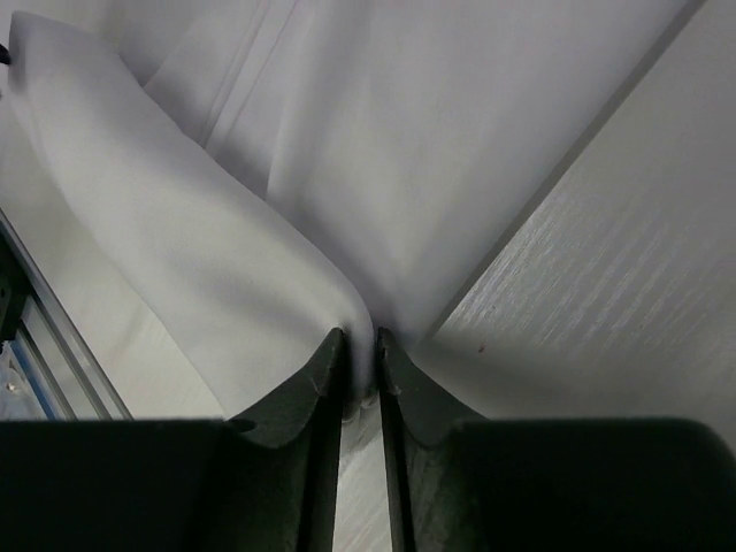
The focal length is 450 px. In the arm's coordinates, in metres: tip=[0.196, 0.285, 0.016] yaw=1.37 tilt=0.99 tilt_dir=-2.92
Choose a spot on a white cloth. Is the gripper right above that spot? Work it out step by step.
White cloth: at (246, 296)
Spot straight below the gripper: (360, 339)
Error right in the image ≈ -0.046 m
Error up in the image ≈ 0.014 m
Image right, in the arm's axes = (cos(yaw), sin(yaw)) = (cos(1.37), sin(1.37)) = (0.199, 0.980)
Image up, in the arm's axes = (-sin(yaw), cos(yaw)) = (-0.980, 0.199)
Move = error right × image right + error up × image up = -0.046 × (0.199, 0.980) + 0.014 × (-0.980, 0.199) = (-0.023, -0.042) m
Goal = tip + move = (0.196, 0.285) + (-0.023, -0.042) = (0.173, 0.243) m
Length of the move = √((-0.023)² + (-0.042)²) = 0.048 m
Lined up (within 0.02 m)? 0.048 ≥ 0.02, so no
